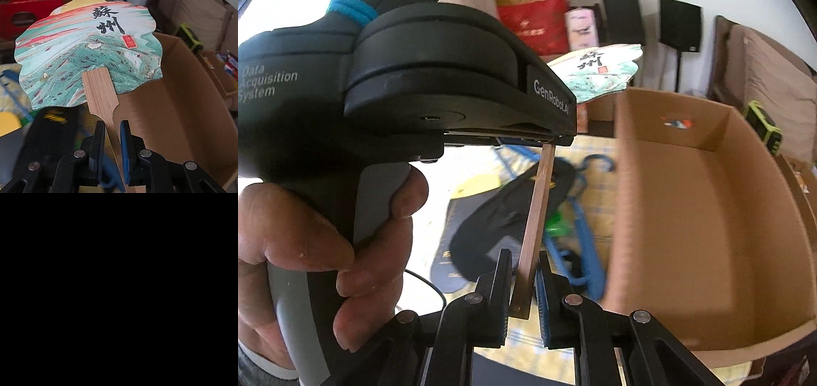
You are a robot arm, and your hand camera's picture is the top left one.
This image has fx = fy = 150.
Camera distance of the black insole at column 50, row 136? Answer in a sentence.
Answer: I'd estimate 21.4 centimeters.
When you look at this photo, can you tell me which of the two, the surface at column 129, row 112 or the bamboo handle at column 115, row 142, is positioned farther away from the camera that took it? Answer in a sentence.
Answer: My answer is the surface at column 129, row 112.
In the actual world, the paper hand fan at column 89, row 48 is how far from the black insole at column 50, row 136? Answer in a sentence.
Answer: It comes to 16.2 centimeters.
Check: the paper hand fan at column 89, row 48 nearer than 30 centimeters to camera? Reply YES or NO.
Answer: YES.
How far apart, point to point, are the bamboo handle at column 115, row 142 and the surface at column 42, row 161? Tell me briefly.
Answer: 14.8 centimeters or so.
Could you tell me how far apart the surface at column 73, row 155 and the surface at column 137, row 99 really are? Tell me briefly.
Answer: Close to 28.9 centimeters.
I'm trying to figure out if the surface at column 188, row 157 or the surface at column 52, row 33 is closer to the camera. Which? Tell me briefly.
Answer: Looks like the surface at column 52, row 33.
